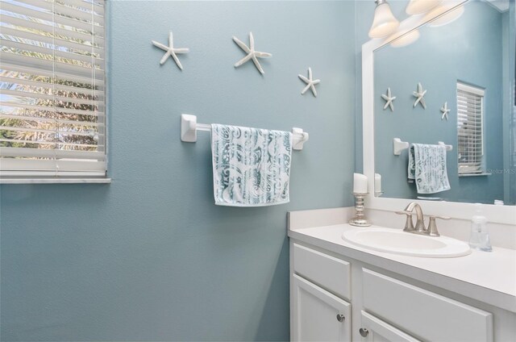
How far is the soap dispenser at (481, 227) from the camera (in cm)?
94.5
